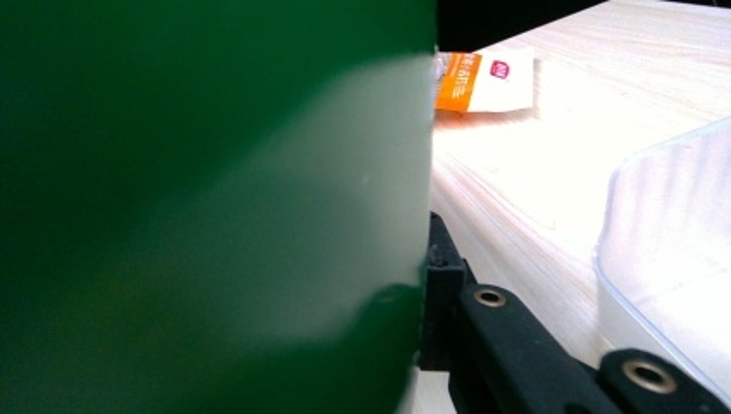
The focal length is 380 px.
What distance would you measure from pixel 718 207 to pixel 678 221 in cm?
2.2

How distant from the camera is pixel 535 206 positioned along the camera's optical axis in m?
0.279

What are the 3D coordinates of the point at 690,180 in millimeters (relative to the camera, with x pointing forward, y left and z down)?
(173, -151, -12)

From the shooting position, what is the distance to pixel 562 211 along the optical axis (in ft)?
0.876

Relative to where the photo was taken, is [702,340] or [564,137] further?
[564,137]

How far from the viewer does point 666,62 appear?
379 mm

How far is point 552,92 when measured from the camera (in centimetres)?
39.5

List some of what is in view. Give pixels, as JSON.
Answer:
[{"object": "bag", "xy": [216, 207]}]

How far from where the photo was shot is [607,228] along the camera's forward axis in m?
0.174

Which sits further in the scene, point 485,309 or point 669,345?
point 669,345

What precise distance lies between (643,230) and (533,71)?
1.038 feet

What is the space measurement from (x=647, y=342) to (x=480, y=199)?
14.5 centimetres

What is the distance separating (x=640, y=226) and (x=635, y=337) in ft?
0.190

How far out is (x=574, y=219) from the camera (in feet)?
0.846

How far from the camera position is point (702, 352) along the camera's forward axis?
0.579 ft

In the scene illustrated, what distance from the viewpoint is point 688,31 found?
41.6 cm

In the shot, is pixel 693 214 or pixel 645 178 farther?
pixel 693 214

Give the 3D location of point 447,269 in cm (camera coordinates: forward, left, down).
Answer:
(7.9, -1.7, 1.3)
